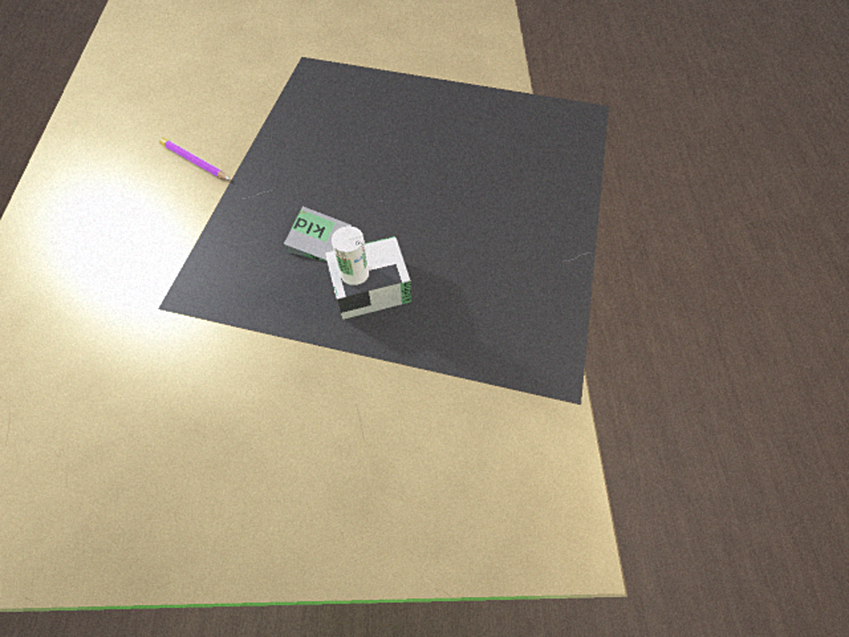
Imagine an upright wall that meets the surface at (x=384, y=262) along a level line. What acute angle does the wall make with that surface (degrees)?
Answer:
90°
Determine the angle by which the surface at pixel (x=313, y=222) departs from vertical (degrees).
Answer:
75°
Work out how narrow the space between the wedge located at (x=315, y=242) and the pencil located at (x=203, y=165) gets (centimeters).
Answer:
9.4 centimetres
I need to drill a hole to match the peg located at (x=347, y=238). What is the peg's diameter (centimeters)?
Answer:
2.4 centimetres
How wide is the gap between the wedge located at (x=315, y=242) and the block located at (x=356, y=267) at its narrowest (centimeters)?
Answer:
1.2 centimetres
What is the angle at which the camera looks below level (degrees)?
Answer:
62°
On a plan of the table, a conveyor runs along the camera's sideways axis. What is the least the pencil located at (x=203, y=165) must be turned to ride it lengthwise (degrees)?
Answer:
34°
